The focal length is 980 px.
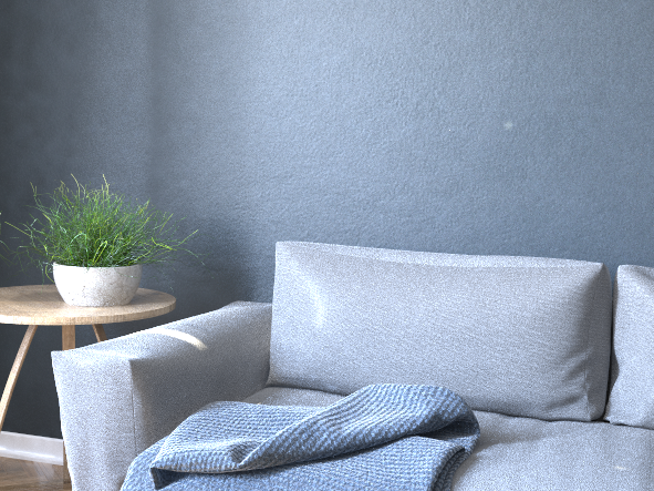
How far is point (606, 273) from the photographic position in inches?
93.2

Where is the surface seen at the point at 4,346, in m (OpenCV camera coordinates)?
(-1.06, 0.33, 3.27)

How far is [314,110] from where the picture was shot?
112 inches

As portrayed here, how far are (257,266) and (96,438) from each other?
95 cm

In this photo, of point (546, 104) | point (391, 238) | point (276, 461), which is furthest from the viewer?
point (391, 238)

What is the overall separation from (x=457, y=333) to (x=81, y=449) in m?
0.90

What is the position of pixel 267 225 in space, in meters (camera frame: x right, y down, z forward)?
(-0.18, -0.06, 2.93)

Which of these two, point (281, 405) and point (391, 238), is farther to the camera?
point (391, 238)

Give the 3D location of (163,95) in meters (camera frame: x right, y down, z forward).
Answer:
(-0.50, -0.46, 3.01)

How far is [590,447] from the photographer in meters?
2.12

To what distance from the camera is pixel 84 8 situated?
3.07 metres

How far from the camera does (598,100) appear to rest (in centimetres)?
259

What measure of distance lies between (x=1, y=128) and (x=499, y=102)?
1622 mm

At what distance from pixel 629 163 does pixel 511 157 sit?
31 centimetres

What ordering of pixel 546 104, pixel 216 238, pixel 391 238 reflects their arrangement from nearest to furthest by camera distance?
1. pixel 546 104
2. pixel 391 238
3. pixel 216 238

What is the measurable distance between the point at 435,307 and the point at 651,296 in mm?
505

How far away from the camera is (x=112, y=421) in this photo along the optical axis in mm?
2101

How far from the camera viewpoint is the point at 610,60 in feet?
8.44

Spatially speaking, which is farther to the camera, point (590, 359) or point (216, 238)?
point (216, 238)

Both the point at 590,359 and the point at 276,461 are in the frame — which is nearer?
the point at 276,461

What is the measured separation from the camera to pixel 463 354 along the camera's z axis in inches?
92.8

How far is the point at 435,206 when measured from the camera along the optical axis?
2760mm

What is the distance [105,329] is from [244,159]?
0.72 meters
